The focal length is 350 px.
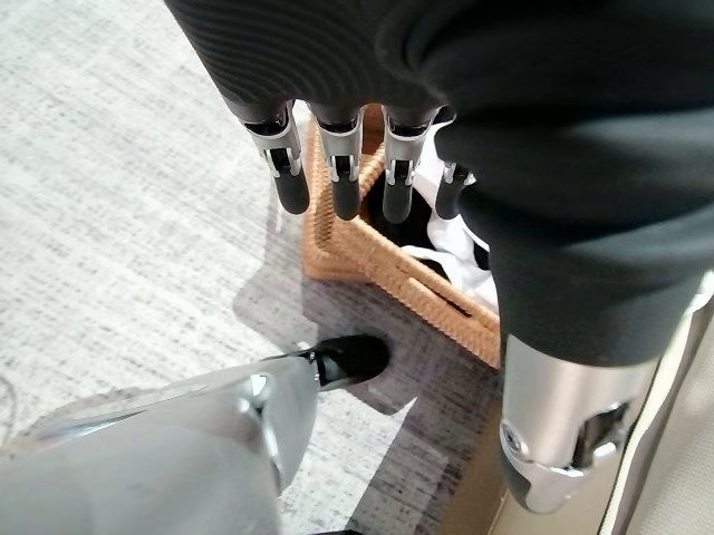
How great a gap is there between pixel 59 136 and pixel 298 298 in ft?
1.38

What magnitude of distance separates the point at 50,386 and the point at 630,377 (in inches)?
24.21

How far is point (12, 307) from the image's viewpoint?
460mm

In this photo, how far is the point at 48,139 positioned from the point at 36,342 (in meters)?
0.29

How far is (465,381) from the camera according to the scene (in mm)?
578

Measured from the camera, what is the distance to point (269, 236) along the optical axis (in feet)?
1.80

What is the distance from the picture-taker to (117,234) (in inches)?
19.79

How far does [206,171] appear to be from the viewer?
0.55 metres

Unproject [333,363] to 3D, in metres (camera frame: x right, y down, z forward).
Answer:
(-0.048, 0.108, 0.488)

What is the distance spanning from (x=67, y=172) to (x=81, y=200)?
4.8cm

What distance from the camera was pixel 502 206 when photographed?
0.208 ft

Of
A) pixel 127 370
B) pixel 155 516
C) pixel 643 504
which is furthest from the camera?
pixel 127 370

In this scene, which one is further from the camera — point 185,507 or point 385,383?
point 385,383

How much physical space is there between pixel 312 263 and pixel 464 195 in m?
0.44

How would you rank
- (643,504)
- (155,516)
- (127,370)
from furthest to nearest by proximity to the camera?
(127,370) → (643,504) → (155,516)

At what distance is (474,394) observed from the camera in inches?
22.77

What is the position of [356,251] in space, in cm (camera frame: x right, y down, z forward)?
(-1.1, -4.0, 37.9)

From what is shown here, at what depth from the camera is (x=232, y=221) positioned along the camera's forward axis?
54.0 centimetres

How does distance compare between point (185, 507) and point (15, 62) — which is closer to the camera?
point (185, 507)

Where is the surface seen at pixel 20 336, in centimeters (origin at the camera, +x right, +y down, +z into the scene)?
(-45.8, 6.4, 45.7)

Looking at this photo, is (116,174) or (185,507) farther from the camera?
(116,174)

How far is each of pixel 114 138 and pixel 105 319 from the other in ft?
0.89

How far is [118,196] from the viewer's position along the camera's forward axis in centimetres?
51.2
